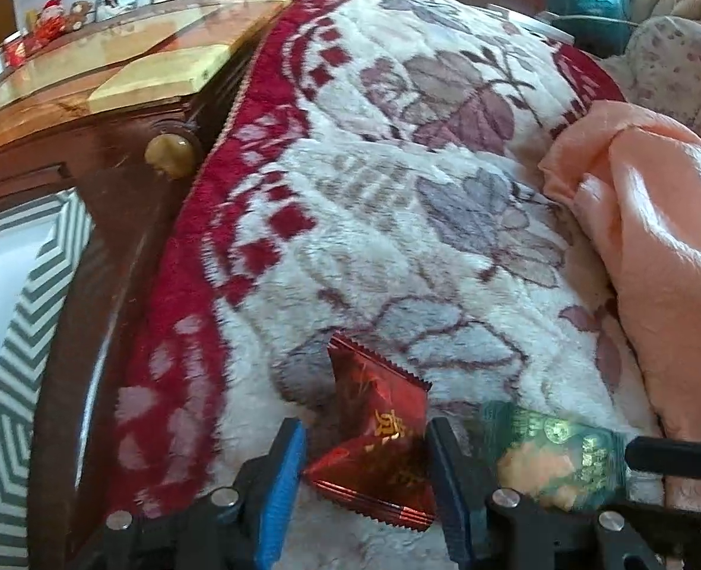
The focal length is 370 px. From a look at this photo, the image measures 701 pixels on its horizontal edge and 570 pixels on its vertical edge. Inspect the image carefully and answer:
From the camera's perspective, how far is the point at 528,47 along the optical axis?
1.268ft

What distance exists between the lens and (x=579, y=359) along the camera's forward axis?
0.199 meters

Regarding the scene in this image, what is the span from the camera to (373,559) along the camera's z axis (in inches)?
4.73

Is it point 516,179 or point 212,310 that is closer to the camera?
point 212,310

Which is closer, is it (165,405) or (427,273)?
(165,405)

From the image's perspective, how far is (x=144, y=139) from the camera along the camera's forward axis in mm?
442

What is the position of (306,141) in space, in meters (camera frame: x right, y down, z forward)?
(-0.039, -0.128, 0.305)

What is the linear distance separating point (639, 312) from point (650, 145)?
0.578 feet

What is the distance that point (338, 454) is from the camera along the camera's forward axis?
106mm

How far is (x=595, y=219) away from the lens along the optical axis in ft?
0.868

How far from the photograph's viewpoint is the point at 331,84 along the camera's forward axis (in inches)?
13.59

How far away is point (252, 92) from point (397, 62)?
0.517 feet

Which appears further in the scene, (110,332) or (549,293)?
(549,293)

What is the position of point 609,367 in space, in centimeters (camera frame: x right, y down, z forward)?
(18.1, 5.1, 20.3)

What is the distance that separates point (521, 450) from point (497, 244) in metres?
0.157

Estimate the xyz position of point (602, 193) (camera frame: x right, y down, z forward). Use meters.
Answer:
(0.228, -0.093, 0.271)

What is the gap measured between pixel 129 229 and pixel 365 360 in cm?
18.9

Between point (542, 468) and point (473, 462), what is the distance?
7.4cm

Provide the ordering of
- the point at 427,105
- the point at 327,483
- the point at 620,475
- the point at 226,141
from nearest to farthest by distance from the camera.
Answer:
the point at 327,483
the point at 620,475
the point at 226,141
the point at 427,105

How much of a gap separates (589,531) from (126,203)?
1.011 feet

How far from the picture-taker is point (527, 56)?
1.213 feet

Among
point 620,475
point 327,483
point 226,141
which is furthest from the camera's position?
point 226,141

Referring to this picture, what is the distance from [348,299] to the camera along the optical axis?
0.658 ft
